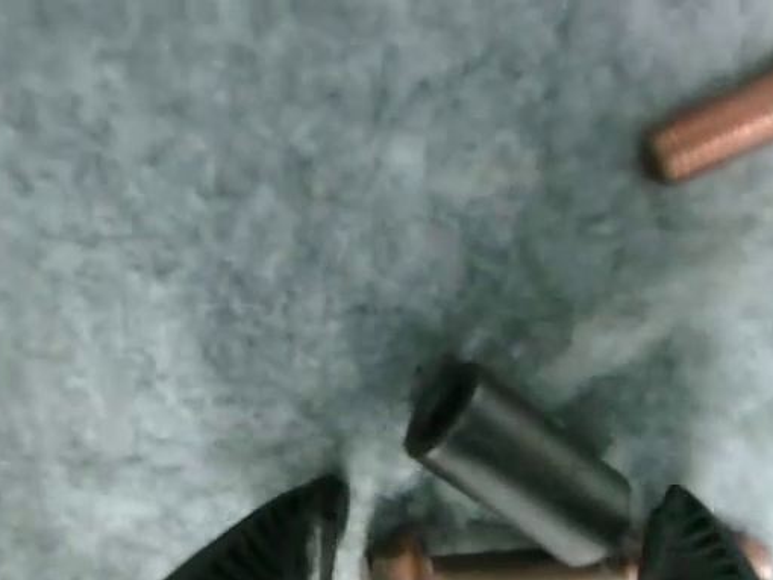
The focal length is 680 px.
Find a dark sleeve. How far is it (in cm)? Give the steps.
Pixel: (519, 455)
Edges: (420, 392), (623, 540)
Size in pixels = sqrt((623 - 420)^2 + (540 - 392)^2) = 251 px
Actual size ≈ 3.8 cm
Distance = focal length * actual size / size in pixels = 680 * 3.8 / 251 = 10.3 cm
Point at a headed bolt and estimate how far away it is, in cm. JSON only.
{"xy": [473, 579], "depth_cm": 10.9}
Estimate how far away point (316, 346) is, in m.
0.096
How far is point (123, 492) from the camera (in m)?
0.102
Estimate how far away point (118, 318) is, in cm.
9.1
